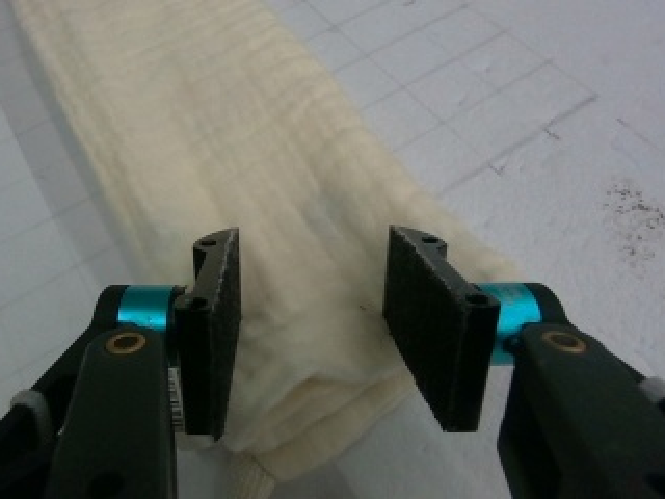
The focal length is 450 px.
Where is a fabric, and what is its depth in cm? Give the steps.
Location: (227, 140)
Edges: (125, 255), (375, 137)
Apparent span = √((375 − 125)² + (255 − 137)²) = 276 px
Physical span ≈ 8.2 cm
Depth = focal length × physical span / apparent span = 450 × 8.2 / 276 = 13.4 cm
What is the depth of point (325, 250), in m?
0.108
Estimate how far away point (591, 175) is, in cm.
13.0
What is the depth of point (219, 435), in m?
0.074
